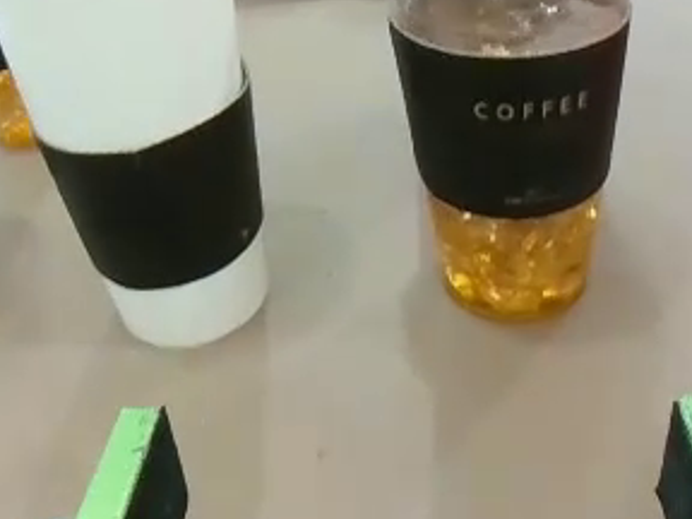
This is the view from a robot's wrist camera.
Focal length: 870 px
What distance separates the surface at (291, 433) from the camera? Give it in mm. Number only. 286
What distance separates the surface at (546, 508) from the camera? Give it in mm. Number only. 249
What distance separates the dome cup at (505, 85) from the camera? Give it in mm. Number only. 239
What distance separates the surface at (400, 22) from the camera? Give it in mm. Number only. 251
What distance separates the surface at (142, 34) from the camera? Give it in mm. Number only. 238
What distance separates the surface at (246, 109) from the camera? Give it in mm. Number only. 289
